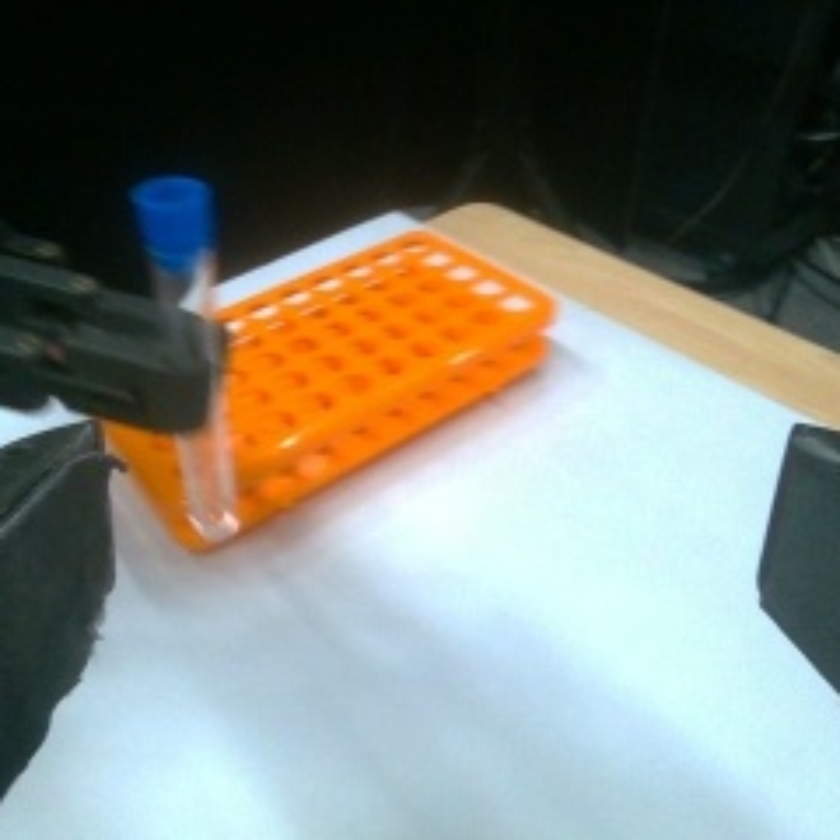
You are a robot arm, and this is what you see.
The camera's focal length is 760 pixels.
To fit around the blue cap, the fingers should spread 1.8 centimeters.
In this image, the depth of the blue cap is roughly 18.3 centimeters.
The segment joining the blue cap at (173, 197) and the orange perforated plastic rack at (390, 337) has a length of 23.8 centimeters.
